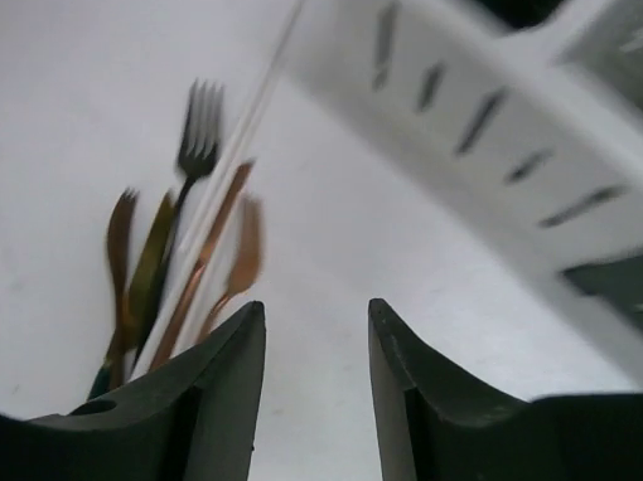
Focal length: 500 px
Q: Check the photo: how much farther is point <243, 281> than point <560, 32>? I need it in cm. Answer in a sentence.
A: The range offset of point <243, 281> beyond point <560, 32> is 11.9 cm.
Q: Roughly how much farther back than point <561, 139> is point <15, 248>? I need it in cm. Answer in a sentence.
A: From the camera, point <15, 248> is more distant than point <561, 139> by 12.7 cm.
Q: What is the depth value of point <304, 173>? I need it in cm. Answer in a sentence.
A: Along the camera's viewing axis, point <304, 173> is 32.6 cm out.
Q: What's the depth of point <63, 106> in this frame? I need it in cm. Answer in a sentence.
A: The camera depth at point <63, 106> is 34.4 cm.
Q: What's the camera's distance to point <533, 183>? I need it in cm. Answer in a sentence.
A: The distance from the camera to point <533, 183> is 24.3 cm.
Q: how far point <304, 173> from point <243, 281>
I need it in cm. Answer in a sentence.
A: The real-world distance between point <304, 173> and point <243, 281> is approximately 8.0 cm.
